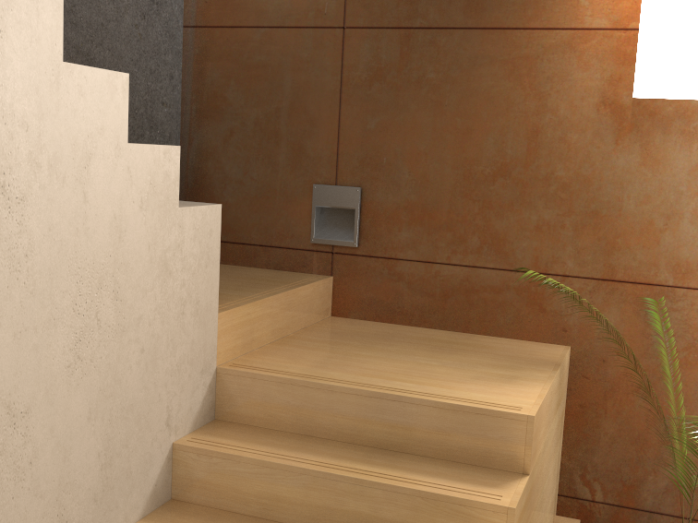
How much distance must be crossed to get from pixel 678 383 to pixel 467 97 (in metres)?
1.41

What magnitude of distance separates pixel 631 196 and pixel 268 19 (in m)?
1.73

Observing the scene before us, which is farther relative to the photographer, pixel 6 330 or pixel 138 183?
pixel 138 183

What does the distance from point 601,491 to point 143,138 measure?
7.98ft

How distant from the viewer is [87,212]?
2.05m

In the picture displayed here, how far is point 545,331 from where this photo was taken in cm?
332

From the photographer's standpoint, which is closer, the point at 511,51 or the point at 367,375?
the point at 367,375

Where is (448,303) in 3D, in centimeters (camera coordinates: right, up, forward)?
(42, -18, 346)

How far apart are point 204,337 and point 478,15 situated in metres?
1.71

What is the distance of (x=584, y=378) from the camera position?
10.8 ft

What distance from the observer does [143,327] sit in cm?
232

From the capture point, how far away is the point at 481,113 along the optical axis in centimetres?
332

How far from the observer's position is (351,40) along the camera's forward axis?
3491 mm

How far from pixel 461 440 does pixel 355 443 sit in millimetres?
342

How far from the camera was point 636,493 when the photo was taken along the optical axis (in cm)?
326

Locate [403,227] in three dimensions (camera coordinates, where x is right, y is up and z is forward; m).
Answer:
(0.24, 0.15, 3.49)

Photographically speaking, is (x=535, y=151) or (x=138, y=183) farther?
(x=535, y=151)

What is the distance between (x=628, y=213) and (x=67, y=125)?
2130 mm

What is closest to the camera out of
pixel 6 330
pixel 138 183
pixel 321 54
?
pixel 6 330

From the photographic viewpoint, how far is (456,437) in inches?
96.8

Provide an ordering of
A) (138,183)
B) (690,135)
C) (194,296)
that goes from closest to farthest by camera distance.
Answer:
(138,183) → (194,296) → (690,135)

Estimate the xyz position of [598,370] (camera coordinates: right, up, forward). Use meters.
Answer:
(1.00, -0.44, 3.26)

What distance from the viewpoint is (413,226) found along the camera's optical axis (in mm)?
3478
